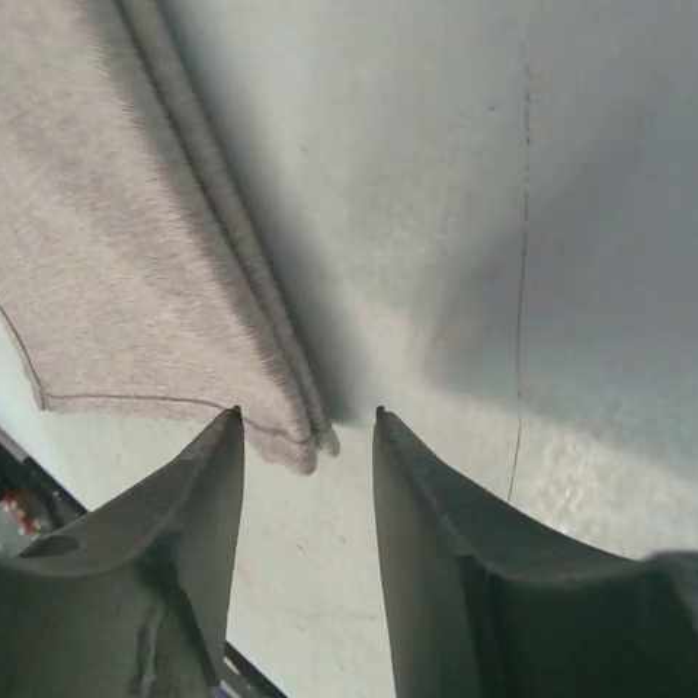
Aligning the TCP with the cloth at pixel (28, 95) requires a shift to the left.
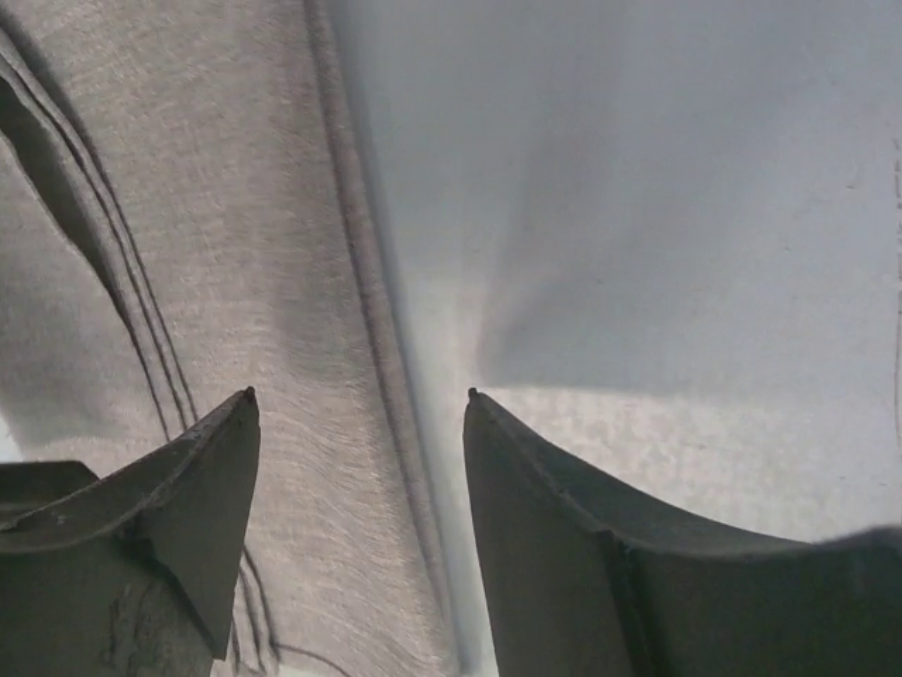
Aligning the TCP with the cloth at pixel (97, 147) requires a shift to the left.
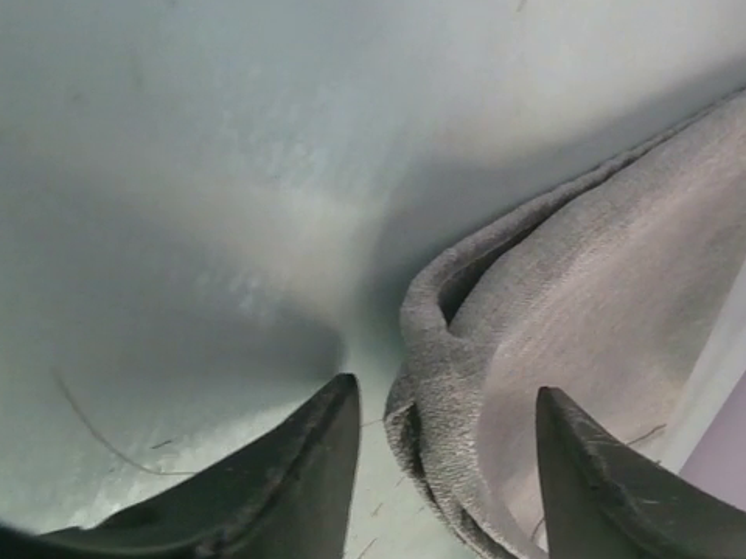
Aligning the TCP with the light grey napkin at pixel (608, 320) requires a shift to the right.
